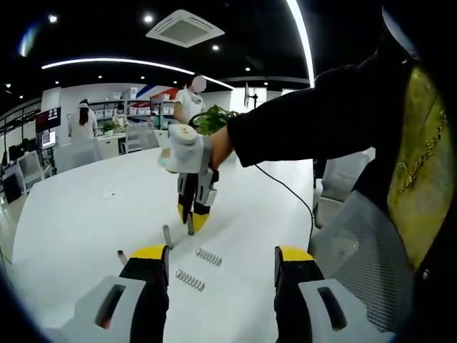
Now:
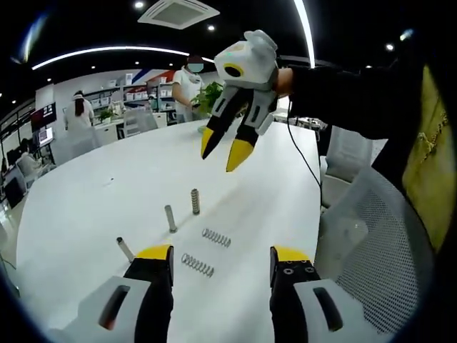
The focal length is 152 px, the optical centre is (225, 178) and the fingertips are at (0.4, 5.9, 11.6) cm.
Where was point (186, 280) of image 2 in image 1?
[180, 293]
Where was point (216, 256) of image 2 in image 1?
[208, 273]
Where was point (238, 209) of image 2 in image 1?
[231, 231]
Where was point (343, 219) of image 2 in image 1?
[333, 240]
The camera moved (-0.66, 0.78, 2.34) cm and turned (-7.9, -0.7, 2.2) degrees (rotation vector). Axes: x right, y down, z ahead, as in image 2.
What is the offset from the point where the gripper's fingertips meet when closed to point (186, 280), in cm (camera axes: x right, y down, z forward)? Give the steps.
In image 1: (180, 293)
Lens distortion: too large to triangulate
Depth by eye ≈ 17.8 cm
Right of the camera ≈ -5.5 cm
Down from the camera ≈ 14.8 cm
Offset = (right, down, depth) - fingertips = (-5.5, 14.8, 17.8) - (0.4, 5.9, 11.6) = (-5.9, 8.9, 6.2) cm
Between the fingers? no
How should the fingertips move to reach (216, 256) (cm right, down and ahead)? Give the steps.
In image 1: (208, 273)
Lens distortion: too large to triangulate
Depth by eye ≈ 22.1 cm
Right of the camera ≈ -1.4 cm
Down from the camera ≈ 12.6 cm
Offset = (right, down, depth) - fingertips = (-1.4, 12.6, 22.1) - (0.4, 5.9, 11.6) = (-1.8, 6.7, 10.5) cm
Between the fingers? no
